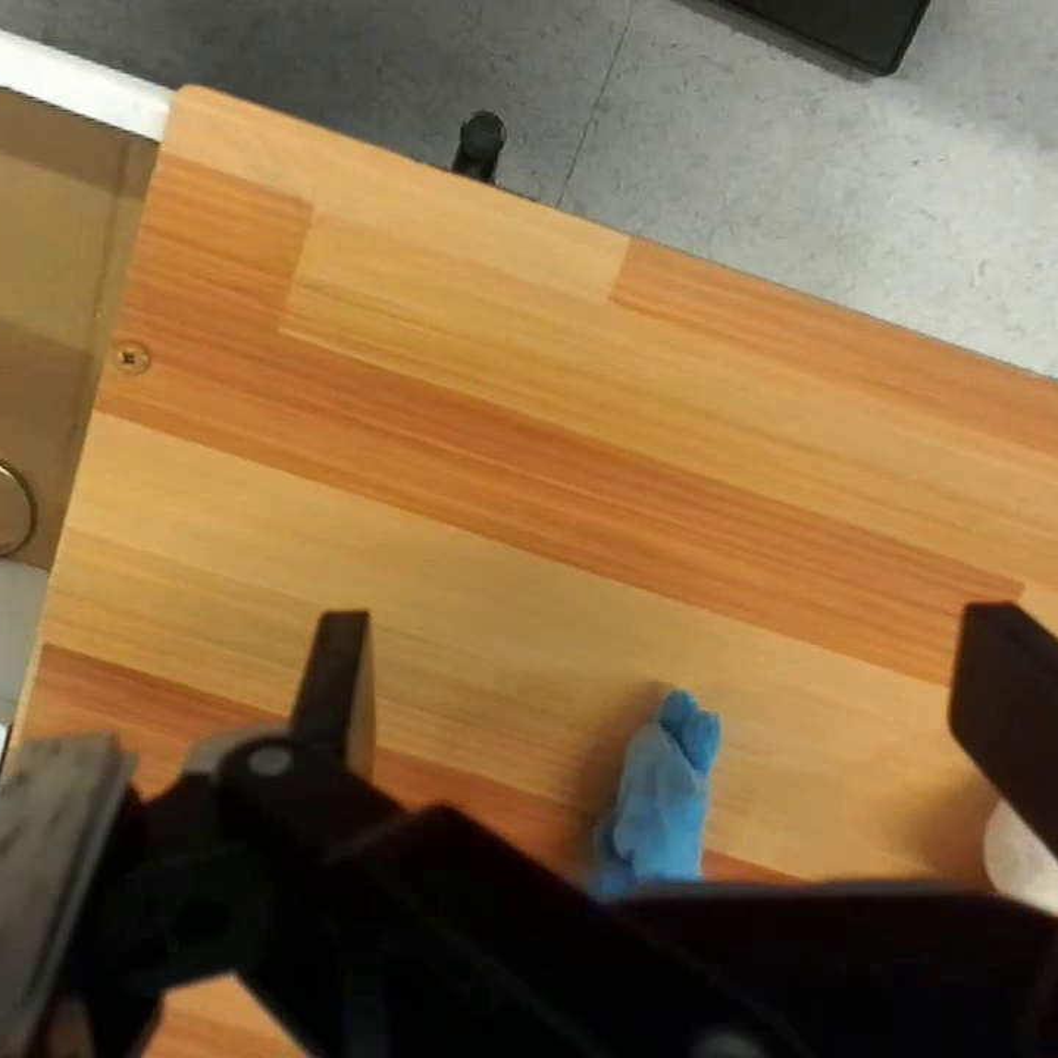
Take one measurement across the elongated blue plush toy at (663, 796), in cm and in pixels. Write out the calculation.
Physical size ≈ 2.2 cm
Edges: (619, 789), (707, 803)
Size in pixels = √((707 - 619)² + (803 - 789)²) = 89 px
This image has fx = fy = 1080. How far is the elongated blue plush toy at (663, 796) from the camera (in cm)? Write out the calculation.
Depth = focal length · physical size / size in pixels = 1080 · 2.2 / 89 = 26.7 cm
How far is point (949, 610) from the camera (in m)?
0.267
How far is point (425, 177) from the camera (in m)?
0.242
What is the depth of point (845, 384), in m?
0.253
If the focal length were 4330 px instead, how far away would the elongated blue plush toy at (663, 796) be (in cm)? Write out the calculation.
Depth = focal length · physical size / size in pixels = 4330 · 2.2 / 89 = 107.0 cm
